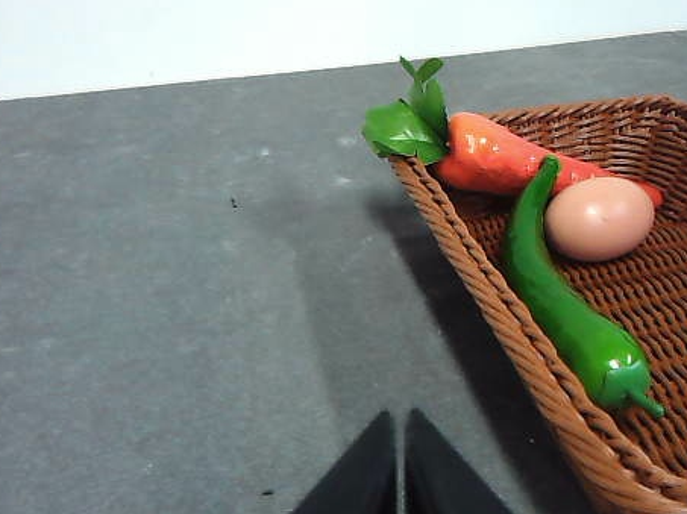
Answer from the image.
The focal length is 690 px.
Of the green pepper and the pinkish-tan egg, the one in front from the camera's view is the green pepper.
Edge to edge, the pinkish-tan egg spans 55 millimeters.
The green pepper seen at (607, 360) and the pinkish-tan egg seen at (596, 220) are 114 millimeters apart.
